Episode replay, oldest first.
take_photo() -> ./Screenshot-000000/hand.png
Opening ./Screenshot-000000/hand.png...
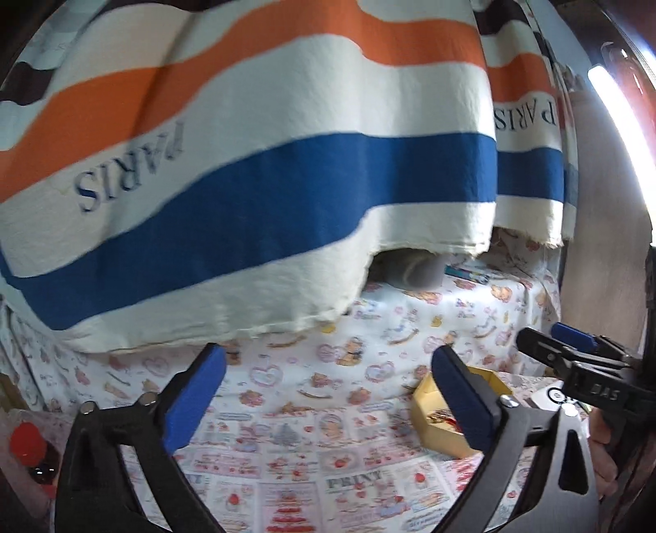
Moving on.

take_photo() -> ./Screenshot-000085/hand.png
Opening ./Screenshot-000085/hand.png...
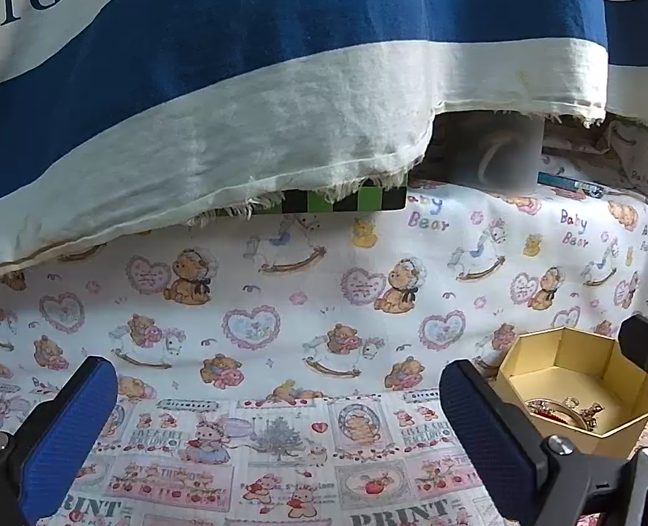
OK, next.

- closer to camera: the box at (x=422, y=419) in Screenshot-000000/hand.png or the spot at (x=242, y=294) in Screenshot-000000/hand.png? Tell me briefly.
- the spot at (x=242, y=294) in Screenshot-000000/hand.png
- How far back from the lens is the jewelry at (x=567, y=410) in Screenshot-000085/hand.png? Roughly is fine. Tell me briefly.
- It's 22 centimeters away.
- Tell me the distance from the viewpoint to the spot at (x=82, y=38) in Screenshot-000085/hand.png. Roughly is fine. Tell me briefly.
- Maybe 13 centimeters.
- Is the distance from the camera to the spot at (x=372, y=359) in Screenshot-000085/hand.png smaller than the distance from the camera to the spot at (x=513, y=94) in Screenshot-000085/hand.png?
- no
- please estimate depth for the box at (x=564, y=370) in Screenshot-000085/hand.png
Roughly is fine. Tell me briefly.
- 27 centimeters or so.
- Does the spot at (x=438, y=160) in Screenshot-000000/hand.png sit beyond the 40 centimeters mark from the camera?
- no
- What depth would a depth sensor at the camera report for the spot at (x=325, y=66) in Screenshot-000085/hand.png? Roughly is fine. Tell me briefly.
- About 12 centimeters from the camera.
